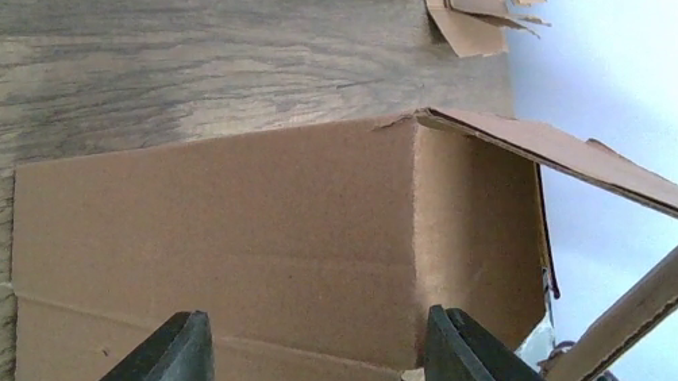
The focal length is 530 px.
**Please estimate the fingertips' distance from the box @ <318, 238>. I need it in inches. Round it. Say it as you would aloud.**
One inch.

